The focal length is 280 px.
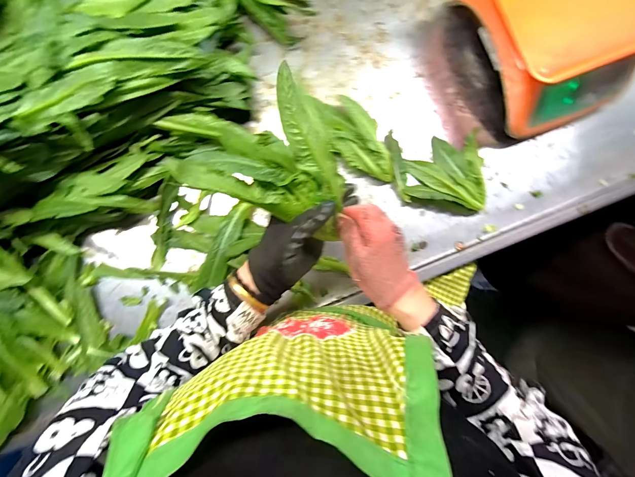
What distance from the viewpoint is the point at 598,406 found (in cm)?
92.2

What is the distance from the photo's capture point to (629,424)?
2.735 feet

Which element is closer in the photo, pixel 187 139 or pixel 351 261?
pixel 351 261

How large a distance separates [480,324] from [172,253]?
1462mm

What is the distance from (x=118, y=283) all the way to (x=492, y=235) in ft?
2.123

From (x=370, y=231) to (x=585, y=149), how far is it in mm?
522

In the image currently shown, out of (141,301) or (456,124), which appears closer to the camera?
(141,301)

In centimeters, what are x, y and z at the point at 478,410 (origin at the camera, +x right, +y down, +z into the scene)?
(16.6, 17.7, 29.1)

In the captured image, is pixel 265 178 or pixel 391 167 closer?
pixel 265 178

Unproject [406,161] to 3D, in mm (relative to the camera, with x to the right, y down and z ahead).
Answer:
(158, -137, 504)

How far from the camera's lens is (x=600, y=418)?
36.17 inches

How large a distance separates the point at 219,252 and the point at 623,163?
2.487 feet

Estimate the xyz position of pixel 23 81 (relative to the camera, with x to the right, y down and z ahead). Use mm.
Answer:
(-344, -184, 330)

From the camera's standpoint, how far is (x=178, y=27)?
1.217 ft

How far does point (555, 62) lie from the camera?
1.382ft

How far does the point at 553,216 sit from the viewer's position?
50.8cm

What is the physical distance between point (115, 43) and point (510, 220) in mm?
649

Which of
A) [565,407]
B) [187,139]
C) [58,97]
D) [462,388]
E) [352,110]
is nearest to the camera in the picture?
[462,388]

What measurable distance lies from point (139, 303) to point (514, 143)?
0.718 metres

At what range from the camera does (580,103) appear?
49.1cm

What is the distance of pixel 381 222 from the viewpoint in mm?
315

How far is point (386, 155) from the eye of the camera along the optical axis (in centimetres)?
47.1

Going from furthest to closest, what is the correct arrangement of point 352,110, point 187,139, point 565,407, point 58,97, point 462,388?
1. point 565,407
2. point 352,110
3. point 187,139
4. point 58,97
5. point 462,388
